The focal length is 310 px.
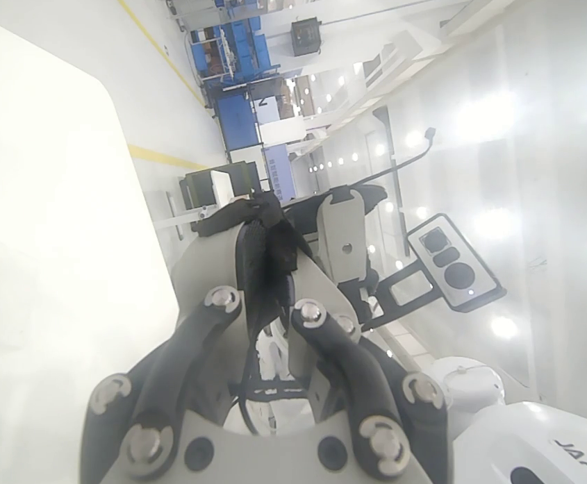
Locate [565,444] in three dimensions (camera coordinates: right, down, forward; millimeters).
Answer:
(272, 204, 339)

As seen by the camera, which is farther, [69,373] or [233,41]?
[233,41]

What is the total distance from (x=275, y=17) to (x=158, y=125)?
11.383 feet

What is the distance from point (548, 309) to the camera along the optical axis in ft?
14.419

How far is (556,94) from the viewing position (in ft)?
12.431

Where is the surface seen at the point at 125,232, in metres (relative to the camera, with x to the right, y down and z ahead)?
(-0.339, -0.019, 0.596)

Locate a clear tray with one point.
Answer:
[3, 262]

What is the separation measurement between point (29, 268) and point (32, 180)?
12.3 centimetres

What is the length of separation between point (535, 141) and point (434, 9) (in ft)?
8.882

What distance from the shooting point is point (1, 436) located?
275 millimetres

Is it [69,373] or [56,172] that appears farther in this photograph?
[56,172]

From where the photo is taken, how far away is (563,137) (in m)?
3.825

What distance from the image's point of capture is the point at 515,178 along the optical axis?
4435 millimetres

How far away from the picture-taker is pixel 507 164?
449.6cm

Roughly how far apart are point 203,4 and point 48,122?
5.388 metres

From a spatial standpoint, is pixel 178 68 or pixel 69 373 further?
pixel 178 68

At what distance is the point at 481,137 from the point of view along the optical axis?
188.09 inches

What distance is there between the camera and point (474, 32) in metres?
4.580
